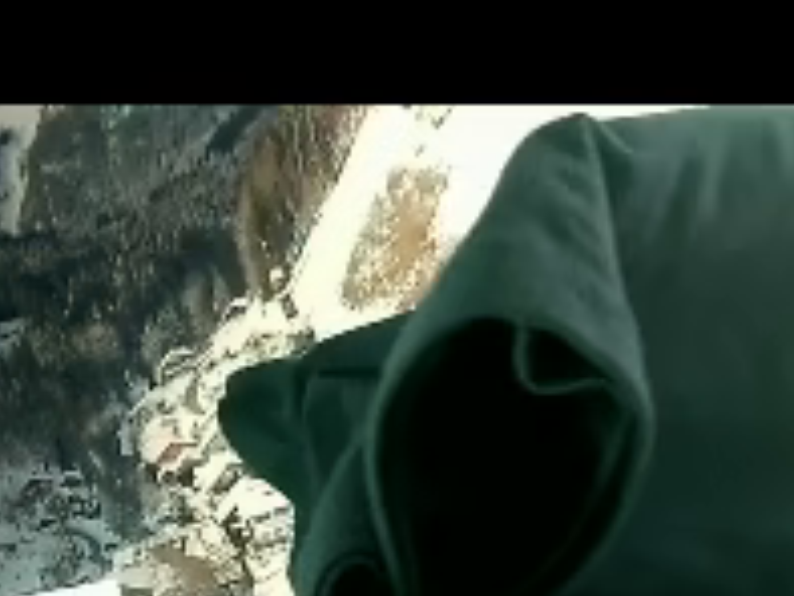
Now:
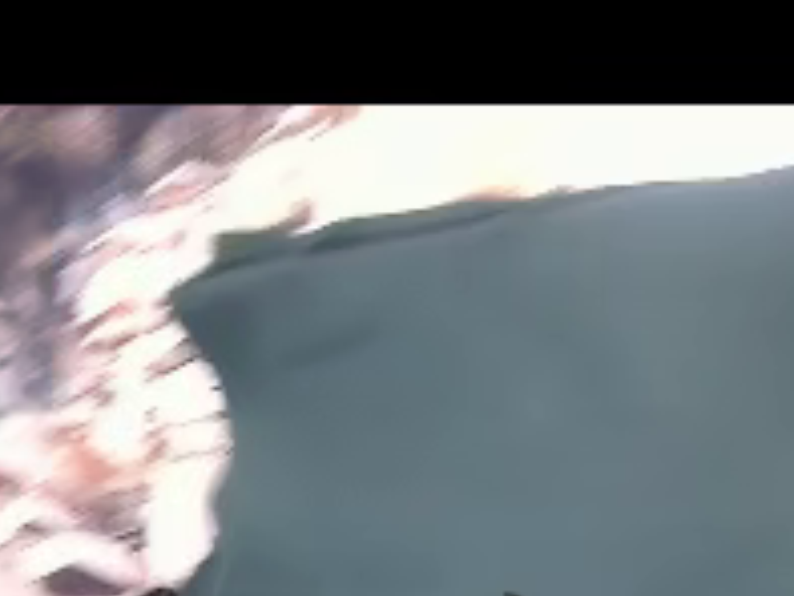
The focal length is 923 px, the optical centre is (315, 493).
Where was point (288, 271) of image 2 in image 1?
[278, 394]
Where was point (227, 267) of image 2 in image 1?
[236, 401]
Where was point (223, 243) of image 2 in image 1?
[229, 384]
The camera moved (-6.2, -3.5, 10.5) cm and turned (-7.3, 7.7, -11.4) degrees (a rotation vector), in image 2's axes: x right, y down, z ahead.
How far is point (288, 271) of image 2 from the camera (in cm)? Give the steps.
Match in image 1: (278, 394)
Lens distortion: small
Without the rotation = (278, 394) rotated by (7.3, -7.7, 11.4) degrees = (184, 253)
Parallax in x = 184 - 288 = -104 px
Pixels from centre = 184 - 315 = -131 px
Depth = (focal length * move right - pixels from centre * move ahead) / parallax = (923 * (-6.2) - (-131) * 10.5) / (-104) = (-5722.6 - (-1375.5)) / (-104) = -4347.1 / (-104) = 41.8 cm
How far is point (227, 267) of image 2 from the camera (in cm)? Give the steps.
Match in image 1: (236, 401)
Lens distortion: small
Without the rotation = (236, 401) rotated by (7.3, -7.7, 11.4) degrees = (139, 250)
Parallax in x = 139 - 227 = -88 px
Pixels from centre = 139 - 315 = -176 px
Depth = (focal length * move right - pixels from centre * move ahead) / parallax = (923 * (-6.2) - (-176) * 10.5) / (-88) = (-5722.6 - (-1848)) / (-88) = -3874.6 / (-88) = 44.0 cm
